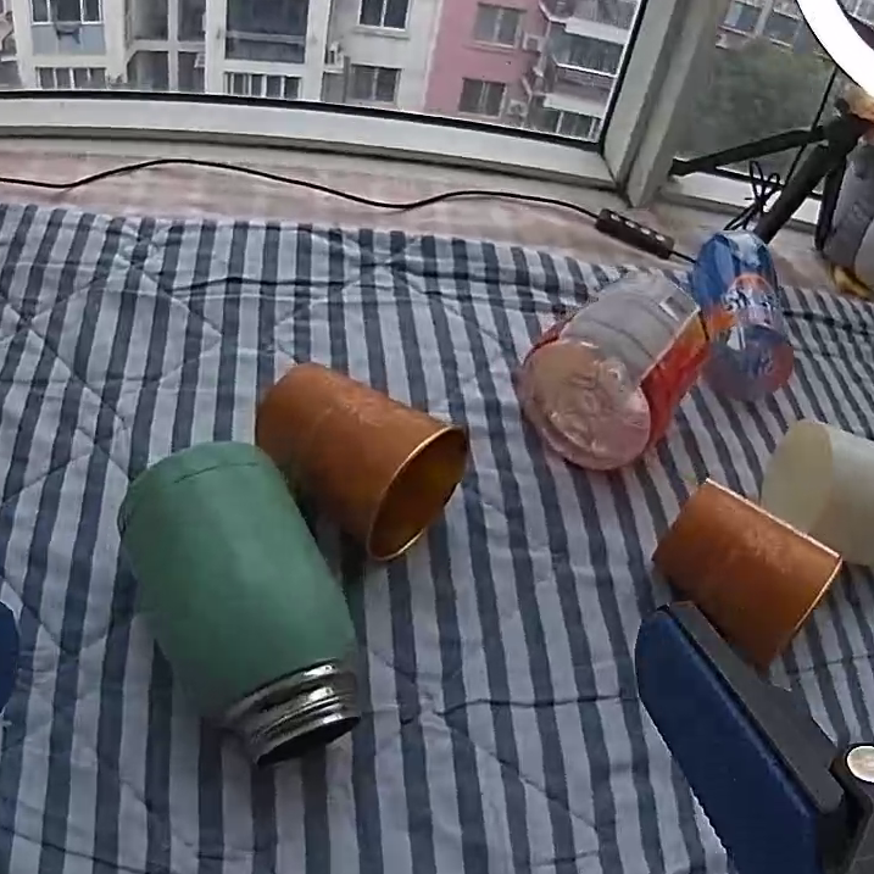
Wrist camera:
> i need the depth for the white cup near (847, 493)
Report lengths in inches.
Close to 12.8 inches.
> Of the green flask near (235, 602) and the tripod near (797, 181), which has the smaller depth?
The green flask sits closer.
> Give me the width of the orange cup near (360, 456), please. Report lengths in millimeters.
Approximately 65 millimeters.
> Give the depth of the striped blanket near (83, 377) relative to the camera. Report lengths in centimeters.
Roughly 41.0 centimeters from the viewpoint.
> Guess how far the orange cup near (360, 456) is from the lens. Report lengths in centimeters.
It's about 32.2 centimeters away.
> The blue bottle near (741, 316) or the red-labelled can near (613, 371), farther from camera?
The blue bottle lies farther out.
